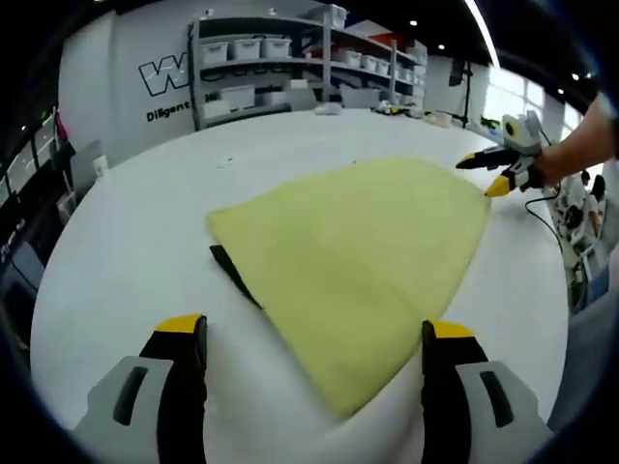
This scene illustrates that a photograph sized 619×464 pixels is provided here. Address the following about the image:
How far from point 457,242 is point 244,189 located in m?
0.269

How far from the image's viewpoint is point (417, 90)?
340.4 cm

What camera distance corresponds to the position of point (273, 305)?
128 mm

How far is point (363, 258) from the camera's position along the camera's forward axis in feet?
0.543

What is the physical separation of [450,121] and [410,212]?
5.621ft

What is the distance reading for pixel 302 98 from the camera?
6.199 ft

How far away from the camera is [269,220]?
203mm

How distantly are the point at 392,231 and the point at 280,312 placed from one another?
0.431ft

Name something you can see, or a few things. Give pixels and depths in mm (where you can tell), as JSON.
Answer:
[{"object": "garment", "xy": [358, 271], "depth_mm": 155}, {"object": "dark template", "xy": [232, 273], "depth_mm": 151}, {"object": "table", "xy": [126, 243]}]

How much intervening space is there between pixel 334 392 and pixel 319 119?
846 mm

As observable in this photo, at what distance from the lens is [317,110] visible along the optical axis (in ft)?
2.793

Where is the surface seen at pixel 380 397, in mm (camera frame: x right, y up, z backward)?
(38, -93, -82)

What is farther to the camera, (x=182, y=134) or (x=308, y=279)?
(x=182, y=134)

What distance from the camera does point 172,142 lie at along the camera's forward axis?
24.46 inches

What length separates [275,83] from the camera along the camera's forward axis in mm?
2214

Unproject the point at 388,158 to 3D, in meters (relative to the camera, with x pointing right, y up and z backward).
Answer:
(0.145, 0.142, -0.362)

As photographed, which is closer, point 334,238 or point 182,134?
point 334,238

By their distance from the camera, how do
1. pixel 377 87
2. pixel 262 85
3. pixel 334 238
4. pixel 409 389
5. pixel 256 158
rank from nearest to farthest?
pixel 409 389
pixel 334 238
pixel 256 158
pixel 262 85
pixel 377 87
